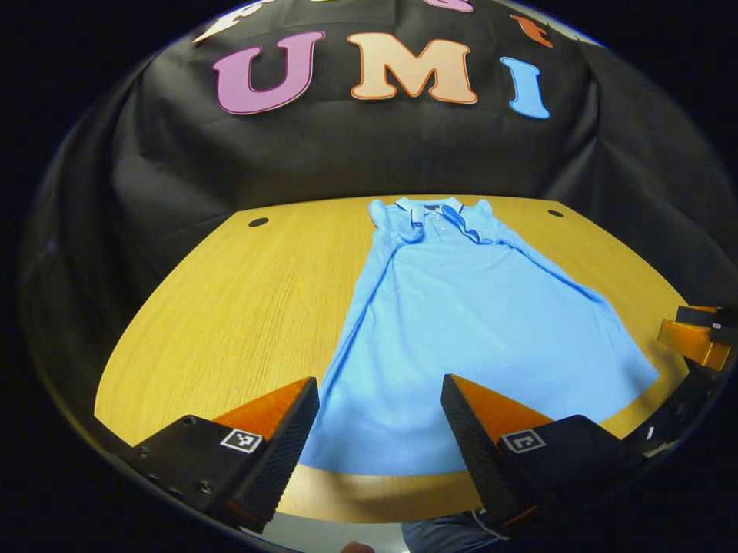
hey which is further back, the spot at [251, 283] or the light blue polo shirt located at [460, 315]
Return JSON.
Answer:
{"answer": "spot at [251, 283]"}
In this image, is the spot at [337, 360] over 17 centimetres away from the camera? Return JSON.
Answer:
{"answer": true}
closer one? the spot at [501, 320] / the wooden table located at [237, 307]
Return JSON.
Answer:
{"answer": "spot at [501, 320]"}
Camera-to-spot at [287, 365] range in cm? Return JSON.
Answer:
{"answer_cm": 22.4}
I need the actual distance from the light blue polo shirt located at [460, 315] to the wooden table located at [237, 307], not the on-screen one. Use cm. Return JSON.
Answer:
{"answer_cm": 28.6}
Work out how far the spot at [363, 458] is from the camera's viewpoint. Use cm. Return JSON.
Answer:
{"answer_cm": 14.1}
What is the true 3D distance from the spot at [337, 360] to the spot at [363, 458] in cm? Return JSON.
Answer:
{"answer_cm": 11.0}
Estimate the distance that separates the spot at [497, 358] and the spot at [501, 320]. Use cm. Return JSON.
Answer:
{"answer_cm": 5.9}
